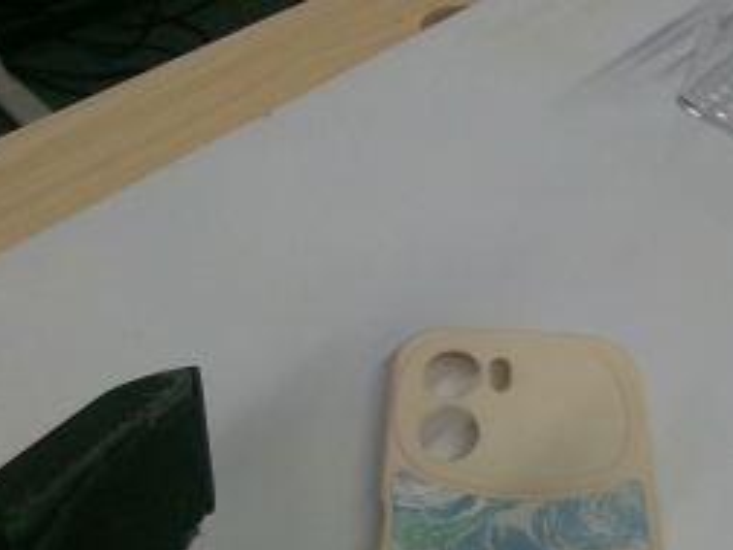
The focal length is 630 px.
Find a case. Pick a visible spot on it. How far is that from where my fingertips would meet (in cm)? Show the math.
Where the fingertips would meet: at (513, 391), depth ≈ 11.4 cm
Case: at (519, 510), depth ≈ 18.6 cm
Ahead = object depth - fingertip depth = 18.6 - 11.4 = 7.2 cm
Right of the fingertips ≈ 0.8 cm
Down from the fingertips ≈ 4.0 cm
Straight-line distance = √(ahead² + right² + down²) = √(7.2² + 0.8² + 4.0²) = 8.3 cm
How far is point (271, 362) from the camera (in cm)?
22.0
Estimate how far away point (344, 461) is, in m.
0.201
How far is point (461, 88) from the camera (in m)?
0.309
